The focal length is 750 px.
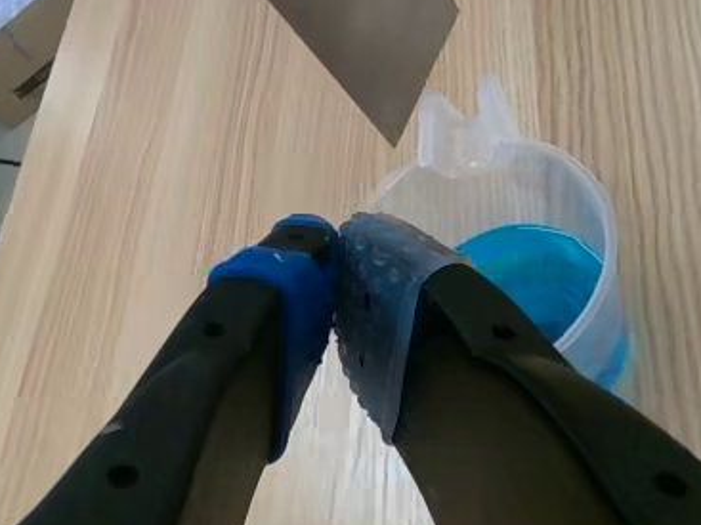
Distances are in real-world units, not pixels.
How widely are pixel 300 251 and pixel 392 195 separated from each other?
0.17 metres

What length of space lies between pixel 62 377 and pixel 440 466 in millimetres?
390

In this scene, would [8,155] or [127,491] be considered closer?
[127,491]

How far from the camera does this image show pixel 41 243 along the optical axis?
515 mm

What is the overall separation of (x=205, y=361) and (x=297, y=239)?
0.04 metres

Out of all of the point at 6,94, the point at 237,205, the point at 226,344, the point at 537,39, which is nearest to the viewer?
the point at 226,344

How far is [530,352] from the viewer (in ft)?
0.29

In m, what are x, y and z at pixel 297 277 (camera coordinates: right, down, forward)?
(-0.008, 0.002, 0.104)

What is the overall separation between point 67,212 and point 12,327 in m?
0.09

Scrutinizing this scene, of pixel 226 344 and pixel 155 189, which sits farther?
pixel 155 189

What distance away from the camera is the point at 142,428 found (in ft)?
0.23

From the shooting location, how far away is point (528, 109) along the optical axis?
376 mm

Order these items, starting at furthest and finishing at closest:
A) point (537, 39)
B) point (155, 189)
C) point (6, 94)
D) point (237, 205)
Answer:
point (6, 94)
point (155, 189)
point (237, 205)
point (537, 39)

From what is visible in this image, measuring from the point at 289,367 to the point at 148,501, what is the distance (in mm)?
45

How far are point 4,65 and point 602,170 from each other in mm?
2058

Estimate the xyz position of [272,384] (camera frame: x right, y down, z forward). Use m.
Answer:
(-0.011, 0.017, 0.101)

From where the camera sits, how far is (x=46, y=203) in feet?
1.75

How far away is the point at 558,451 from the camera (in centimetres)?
7.5

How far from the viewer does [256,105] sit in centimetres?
47.4

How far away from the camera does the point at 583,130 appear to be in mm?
357

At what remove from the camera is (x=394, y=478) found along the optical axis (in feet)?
1.05

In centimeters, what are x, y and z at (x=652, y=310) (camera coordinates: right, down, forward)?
(11.6, 1.9, 30.5)
